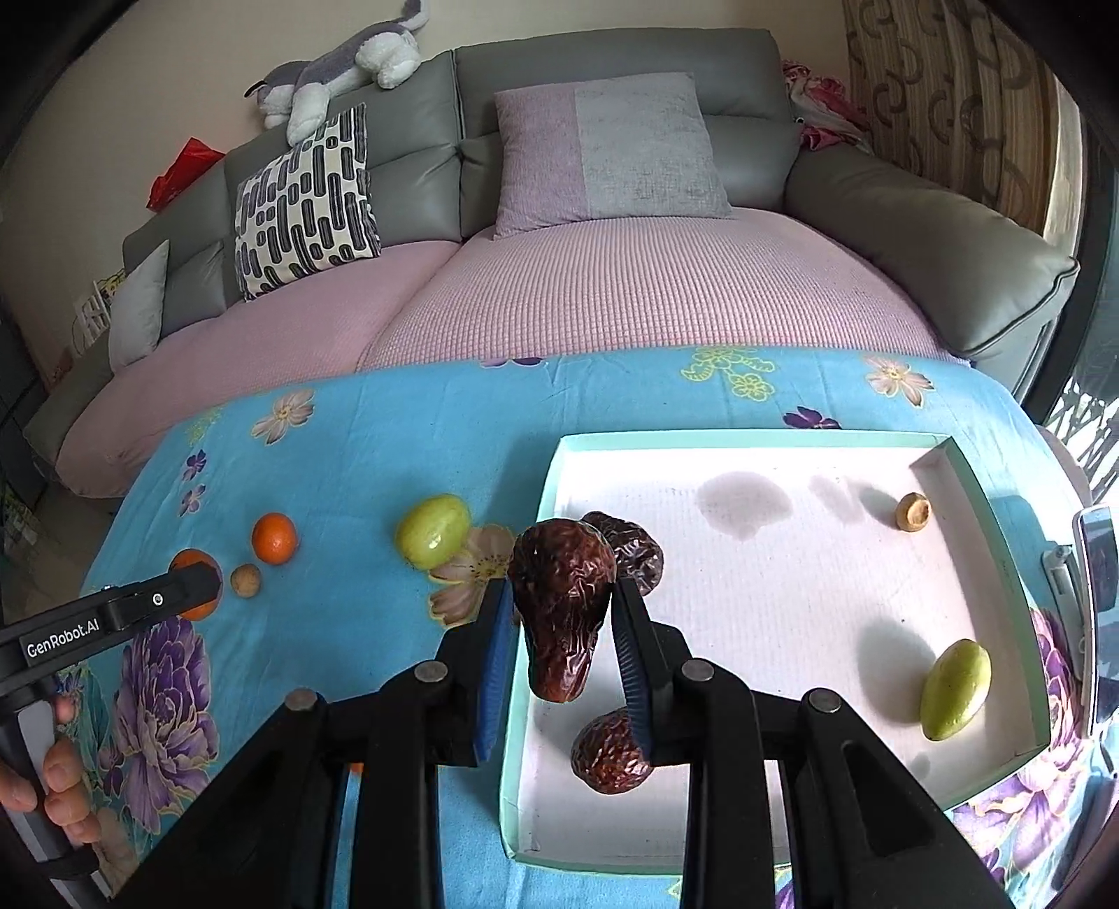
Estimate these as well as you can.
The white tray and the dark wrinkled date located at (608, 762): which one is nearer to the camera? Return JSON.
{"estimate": "dark wrinkled date"}
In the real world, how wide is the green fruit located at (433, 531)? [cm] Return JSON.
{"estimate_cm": 4.9}
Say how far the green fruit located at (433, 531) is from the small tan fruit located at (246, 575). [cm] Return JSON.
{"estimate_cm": 16.0}
